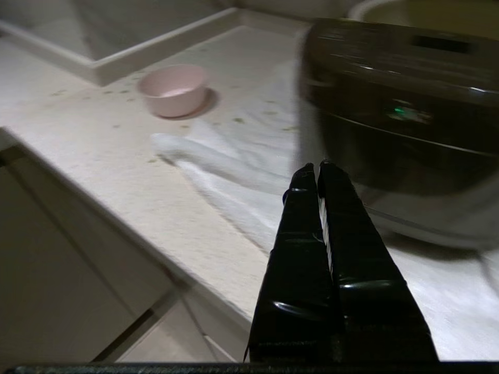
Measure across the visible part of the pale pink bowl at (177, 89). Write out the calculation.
Real span ~ 10.4 cm
Edge pixels: (142, 97), (205, 84)
Span in pixels = sqrt((205 - 142)**2 + (97 - 84)**2) = 64 px
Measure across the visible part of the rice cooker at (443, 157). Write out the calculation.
Real span ~ 18.0 cm
Edge pixels: (430, 242), (463, 35)
Span in pixels = sqrt((463 - 430)**2 + (242 - 35)**2) = 210 px
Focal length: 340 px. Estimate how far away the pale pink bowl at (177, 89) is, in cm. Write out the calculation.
Depth = focal length * real span / span in pixels = 340 * 10.4 / 64 = 55.2 cm
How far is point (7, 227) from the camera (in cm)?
65.8
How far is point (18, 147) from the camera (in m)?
0.597
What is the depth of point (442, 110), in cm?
23.0
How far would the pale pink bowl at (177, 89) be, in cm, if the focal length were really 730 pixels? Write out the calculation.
Depth = focal length * real span / span in pixels = 730 * 10.4 / 64 = 118.6 cm
